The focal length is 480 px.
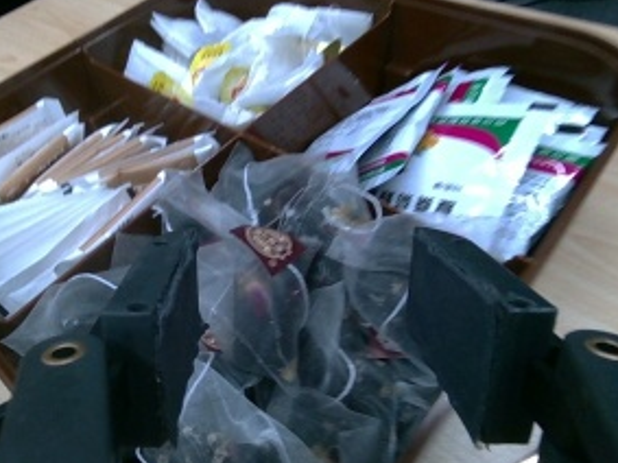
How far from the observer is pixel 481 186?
18.7cm

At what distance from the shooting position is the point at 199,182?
185 millimetres

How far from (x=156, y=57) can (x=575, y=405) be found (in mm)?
257

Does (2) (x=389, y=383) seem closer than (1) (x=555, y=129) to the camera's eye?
Yes

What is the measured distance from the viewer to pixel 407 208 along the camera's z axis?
0.650 feet

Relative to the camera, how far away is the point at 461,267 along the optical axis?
0.280 feet

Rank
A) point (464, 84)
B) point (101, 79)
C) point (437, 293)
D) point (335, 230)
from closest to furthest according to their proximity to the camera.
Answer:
point (437, 293) < point (335, 230) < point (464, 84) < point (101, 79)

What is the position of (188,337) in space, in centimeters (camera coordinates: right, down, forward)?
(-2.3, 2.0, 8.8)

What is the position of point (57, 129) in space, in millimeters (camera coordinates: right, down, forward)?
(-129, -52, 232)

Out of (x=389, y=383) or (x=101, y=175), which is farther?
(x=101, y=175)

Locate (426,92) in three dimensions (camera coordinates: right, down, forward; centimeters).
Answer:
(5.1, -6.1, 21.2)

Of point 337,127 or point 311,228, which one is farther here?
point 337,127

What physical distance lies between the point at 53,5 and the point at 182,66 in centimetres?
27.3

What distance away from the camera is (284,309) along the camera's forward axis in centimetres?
14.7

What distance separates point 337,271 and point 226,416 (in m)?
0.06

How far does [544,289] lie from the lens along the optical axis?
0.694 ft

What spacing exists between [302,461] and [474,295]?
0.07 meters

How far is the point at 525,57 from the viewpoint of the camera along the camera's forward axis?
235mm

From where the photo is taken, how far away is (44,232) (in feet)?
0.57

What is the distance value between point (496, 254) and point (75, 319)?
14.4 cm

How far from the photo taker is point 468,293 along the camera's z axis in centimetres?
8.1

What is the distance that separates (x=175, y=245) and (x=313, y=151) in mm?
152

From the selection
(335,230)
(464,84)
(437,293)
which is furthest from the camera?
(464,84)
